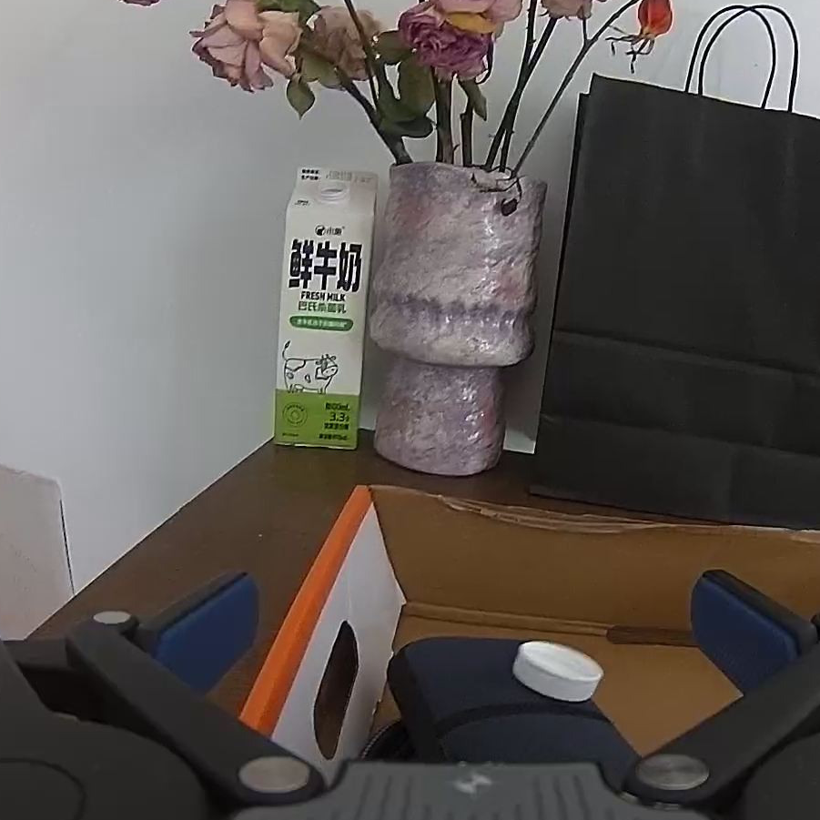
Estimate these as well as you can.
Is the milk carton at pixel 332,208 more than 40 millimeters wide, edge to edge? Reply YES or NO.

YES.

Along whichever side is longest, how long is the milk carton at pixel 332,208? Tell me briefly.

Best guess, 235 millimeters.

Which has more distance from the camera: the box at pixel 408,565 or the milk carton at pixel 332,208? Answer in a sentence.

The milk carton sits farther back.

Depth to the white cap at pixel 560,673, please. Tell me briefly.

Somewhere near 213 millimeters.

